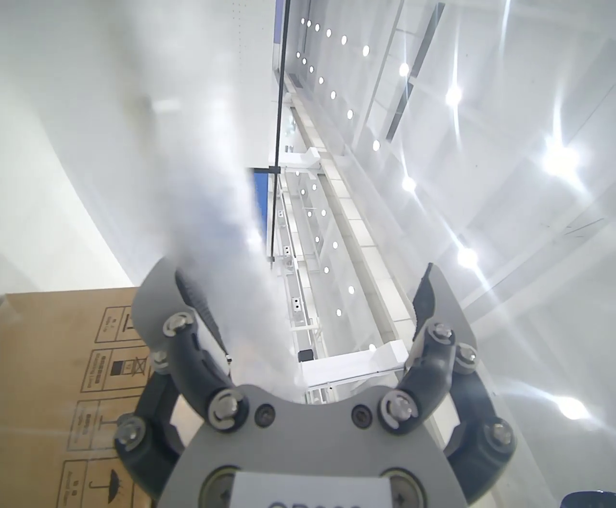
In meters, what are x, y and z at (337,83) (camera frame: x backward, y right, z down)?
(-7.210, 0.731, -5.488)

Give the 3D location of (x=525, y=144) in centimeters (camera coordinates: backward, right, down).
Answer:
(-346.3, 340.6, -177.1)

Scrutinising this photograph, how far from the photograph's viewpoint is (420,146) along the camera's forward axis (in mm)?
5216

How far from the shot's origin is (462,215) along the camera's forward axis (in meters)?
4.654

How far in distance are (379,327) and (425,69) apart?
598.6 centimetres

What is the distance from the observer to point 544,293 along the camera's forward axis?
11.544 ft

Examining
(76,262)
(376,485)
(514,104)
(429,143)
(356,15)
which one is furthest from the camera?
(356,15)

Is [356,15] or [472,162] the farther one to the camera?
[356,15]

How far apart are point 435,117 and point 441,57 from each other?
1.128 m

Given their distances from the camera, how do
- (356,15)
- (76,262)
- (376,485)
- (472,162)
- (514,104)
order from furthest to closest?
(356,15)
(472,162)
(514,104)
(76,262)
(376,485)

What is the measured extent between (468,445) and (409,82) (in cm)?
672.4

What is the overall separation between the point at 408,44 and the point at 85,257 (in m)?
6.836

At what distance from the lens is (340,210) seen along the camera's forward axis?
729.6 cm

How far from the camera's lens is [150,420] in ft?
0.221

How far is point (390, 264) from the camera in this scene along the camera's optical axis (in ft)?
20.499

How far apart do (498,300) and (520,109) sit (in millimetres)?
3307

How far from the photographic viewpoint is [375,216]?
21.649ft

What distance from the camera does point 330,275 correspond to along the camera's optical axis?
7.403 meters

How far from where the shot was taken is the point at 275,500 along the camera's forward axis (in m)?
0.044

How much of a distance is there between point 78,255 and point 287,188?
26.925ft

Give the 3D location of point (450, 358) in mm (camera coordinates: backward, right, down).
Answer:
(-73, 44, 34)

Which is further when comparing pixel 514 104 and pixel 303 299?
pixel 303 299

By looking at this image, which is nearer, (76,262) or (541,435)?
(76,262)
